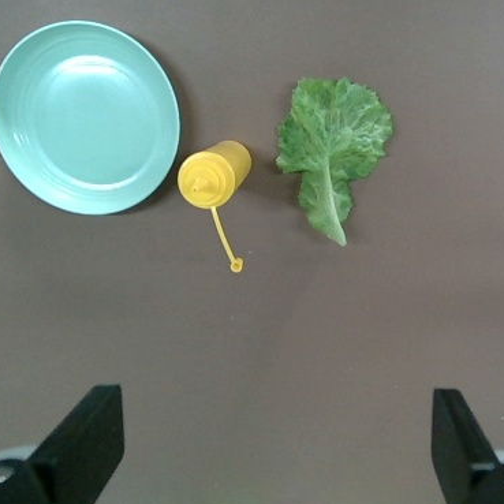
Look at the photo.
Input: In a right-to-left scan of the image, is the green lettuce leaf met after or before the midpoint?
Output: Before.
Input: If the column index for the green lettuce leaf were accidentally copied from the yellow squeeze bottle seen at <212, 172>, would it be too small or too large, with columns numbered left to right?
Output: Too small.
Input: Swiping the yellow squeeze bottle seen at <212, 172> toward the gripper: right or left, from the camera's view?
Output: Right.
